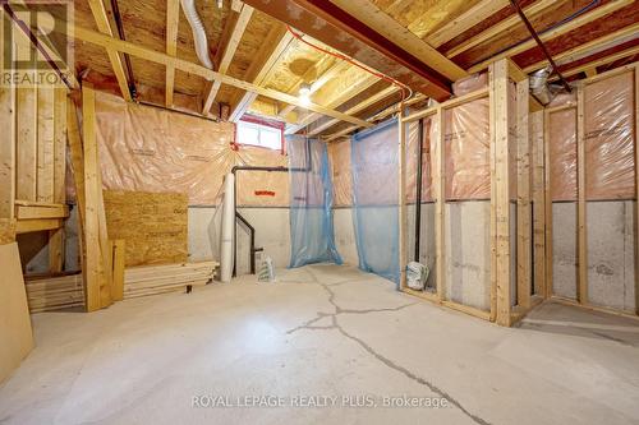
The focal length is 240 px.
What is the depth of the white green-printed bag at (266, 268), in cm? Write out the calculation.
Edge pixels: (265, 255), (265, 281)
Physical size: about 38.5 cm
Apparent size = 281 - 255 = 26 px
Depth = focal length * physical size / apparent size = 240 * 38.5 / 26 = 355.4 cm
